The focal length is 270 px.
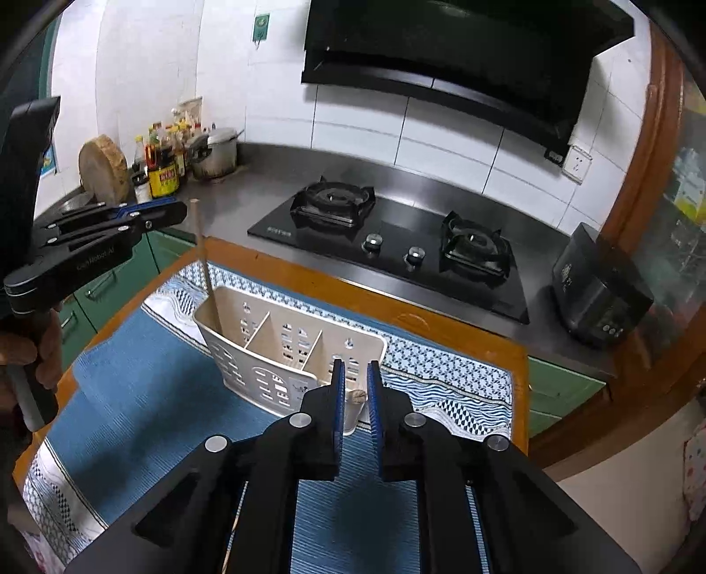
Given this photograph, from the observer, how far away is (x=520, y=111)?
548 millimetres

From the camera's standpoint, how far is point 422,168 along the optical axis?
0.845 metres

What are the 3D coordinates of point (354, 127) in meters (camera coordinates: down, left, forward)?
(-0.607, -0.008, 0.818)

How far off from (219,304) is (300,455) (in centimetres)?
26.0

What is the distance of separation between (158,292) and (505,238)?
1053 mm

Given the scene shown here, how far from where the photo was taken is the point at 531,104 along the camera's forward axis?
20.13 inches

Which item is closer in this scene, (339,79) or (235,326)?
(235,326)

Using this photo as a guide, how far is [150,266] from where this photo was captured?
78.9 cm

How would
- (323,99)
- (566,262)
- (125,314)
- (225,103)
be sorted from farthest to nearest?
(225,103) → (323,99) → (566,262) → (125,314)

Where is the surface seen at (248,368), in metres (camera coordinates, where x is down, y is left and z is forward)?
(0.068, 0.104, 0.254)

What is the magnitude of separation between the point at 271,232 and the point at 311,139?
0.496 metres

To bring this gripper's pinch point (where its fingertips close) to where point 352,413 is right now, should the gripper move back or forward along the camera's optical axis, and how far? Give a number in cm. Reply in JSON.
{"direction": "forward", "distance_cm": 14.5}

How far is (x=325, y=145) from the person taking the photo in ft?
2.934

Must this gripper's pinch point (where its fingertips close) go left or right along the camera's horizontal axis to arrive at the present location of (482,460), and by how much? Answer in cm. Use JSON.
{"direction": "right", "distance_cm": 3.4}

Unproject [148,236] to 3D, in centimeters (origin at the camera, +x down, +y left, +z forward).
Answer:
(-22.1, 70.5, 72.8)

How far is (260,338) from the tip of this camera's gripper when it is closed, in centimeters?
19.6

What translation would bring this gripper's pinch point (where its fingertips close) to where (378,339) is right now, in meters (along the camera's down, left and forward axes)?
(0.001, -0.025, 0.129)

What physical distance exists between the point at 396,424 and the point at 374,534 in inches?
10.78

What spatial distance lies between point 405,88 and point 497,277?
0.629 metres

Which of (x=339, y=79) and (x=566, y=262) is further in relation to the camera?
(x=339, y=79)

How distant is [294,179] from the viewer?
941 millimetres

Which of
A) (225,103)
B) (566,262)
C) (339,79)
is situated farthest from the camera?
(225,103)

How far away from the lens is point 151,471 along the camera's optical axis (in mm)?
227

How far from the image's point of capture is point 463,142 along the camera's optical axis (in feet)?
2.403

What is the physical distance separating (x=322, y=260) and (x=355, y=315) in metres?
0.188

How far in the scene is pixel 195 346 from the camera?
0.375 m
